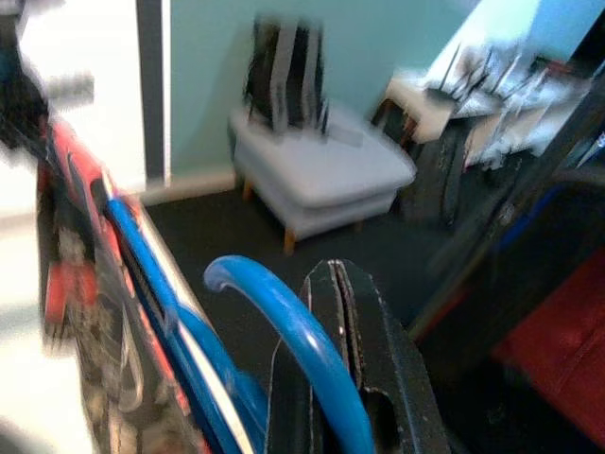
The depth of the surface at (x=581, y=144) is 30.3 centimeters.
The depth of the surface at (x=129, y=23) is 103.5 centimeters.
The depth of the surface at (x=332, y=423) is 6.2 centimeters.
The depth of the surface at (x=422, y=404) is 6.6 centimeters.
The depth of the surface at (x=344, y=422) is 6.1 centimeters.
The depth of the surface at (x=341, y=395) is 6.1 centimeters.
